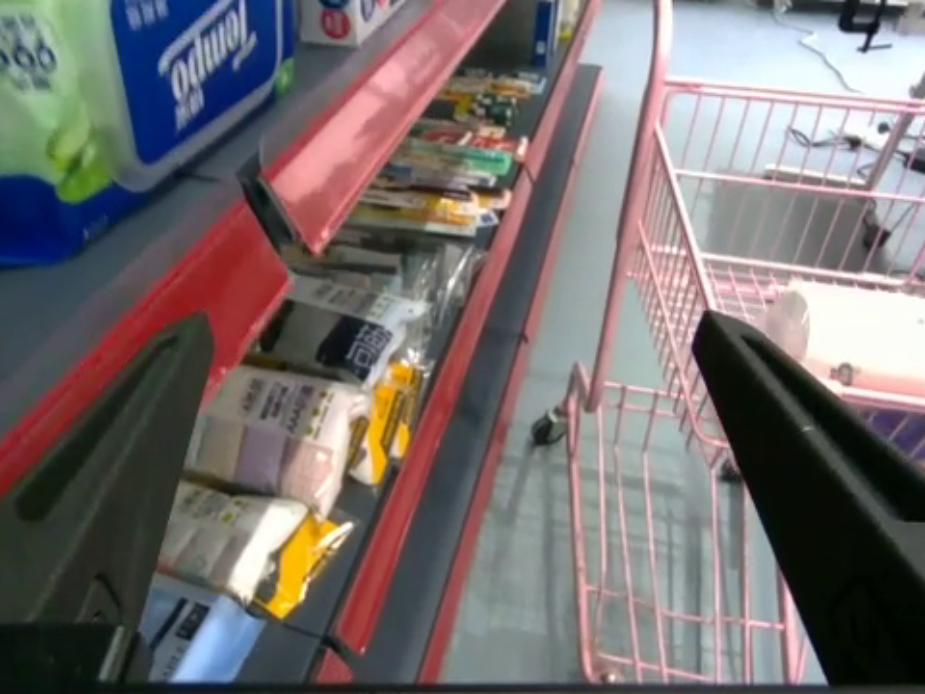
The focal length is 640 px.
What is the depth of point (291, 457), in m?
0.60
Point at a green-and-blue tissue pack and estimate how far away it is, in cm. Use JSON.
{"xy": [83, 87], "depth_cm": 18.1}
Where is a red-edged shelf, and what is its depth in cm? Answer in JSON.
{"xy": [353, 164], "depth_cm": 29.9}
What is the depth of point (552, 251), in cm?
155.0
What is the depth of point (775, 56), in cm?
279.2
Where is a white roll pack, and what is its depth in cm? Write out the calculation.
Pixel: (924, 347)
Endpoints: (887, 400), (902, 293)
Span in pixels = √((902 − 887)² + (400 − 293)²) = 108 px
Actual span ≈ 7.8 cm
Distance = focal length × actual span / span in pixels = 640 × 7.8 / 108 = 46.2 cm
